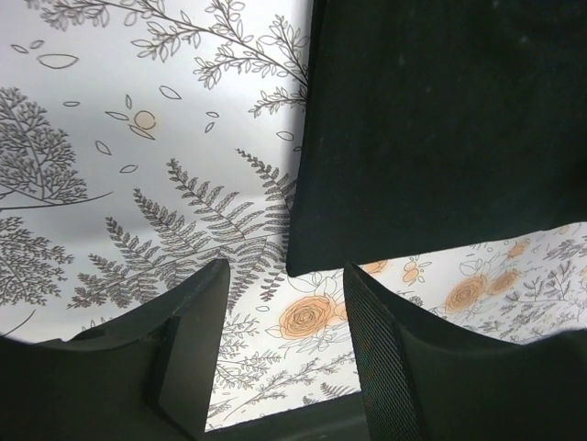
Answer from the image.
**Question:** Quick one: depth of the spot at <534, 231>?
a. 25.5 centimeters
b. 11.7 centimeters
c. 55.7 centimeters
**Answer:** a. 25.5 centimeters

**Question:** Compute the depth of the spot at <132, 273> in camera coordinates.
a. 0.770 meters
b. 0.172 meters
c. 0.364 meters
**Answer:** b. 0.172 meters

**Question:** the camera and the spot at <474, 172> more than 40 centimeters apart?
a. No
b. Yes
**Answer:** a. No

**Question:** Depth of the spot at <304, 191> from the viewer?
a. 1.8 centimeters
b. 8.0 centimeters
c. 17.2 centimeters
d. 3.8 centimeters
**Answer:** c. 17.2 centimeters

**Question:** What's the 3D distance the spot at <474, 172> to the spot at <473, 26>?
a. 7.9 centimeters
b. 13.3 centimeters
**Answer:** a. 7.9 centimeters

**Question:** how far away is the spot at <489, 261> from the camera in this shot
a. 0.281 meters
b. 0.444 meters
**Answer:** a. 0.281 meters

